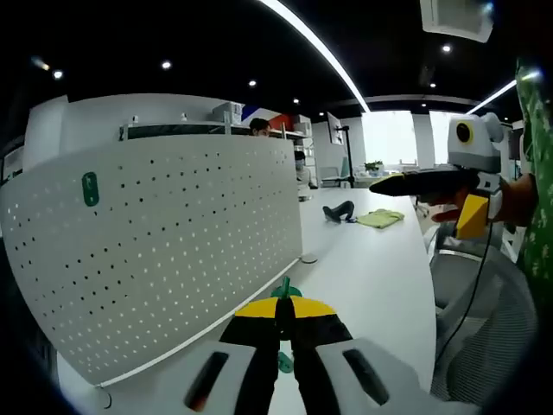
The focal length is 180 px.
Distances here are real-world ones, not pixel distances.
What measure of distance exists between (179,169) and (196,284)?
202 millimetres

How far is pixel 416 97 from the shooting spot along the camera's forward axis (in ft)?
9.98

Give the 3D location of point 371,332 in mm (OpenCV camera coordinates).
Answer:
(167, 224, 254)

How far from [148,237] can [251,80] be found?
3.76 meters

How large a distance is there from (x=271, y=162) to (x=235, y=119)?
2.72 m

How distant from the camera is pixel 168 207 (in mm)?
244

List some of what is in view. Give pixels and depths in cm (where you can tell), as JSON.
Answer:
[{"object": "green cloth", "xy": [380, 219], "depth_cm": 81.0}, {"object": "white table", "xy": [371, 277], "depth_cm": 42.3}, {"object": "grey chair", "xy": [484, 328]}, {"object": "white perforated mounting plate", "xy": [163, 251], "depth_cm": 23.9}]

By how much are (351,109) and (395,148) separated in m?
1.78

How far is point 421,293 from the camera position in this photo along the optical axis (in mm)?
305

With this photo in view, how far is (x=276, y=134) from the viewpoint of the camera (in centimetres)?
362.4

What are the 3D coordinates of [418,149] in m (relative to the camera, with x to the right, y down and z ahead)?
(4.010, -1.825, 3.986)

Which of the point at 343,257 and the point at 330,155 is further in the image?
the point at 330,155

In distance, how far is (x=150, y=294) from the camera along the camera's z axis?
21.4 cm

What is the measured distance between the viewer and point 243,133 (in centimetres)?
310.7

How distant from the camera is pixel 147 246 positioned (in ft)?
0.71

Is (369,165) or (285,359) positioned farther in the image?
(369,165)

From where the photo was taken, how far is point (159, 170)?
226 millimetres

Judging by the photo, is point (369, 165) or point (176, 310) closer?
point (176, 310)
